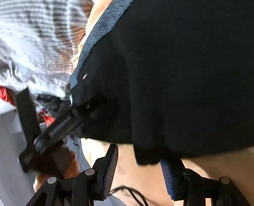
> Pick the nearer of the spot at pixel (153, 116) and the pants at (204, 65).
The pants at (204, 65).
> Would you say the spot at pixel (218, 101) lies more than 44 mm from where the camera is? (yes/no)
Yes.
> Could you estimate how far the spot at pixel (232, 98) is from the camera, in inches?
2.7 in.
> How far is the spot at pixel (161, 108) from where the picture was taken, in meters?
0.114 m.
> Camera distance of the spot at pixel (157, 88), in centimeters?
11.4 cm.
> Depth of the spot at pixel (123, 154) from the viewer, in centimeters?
19.4 cm.
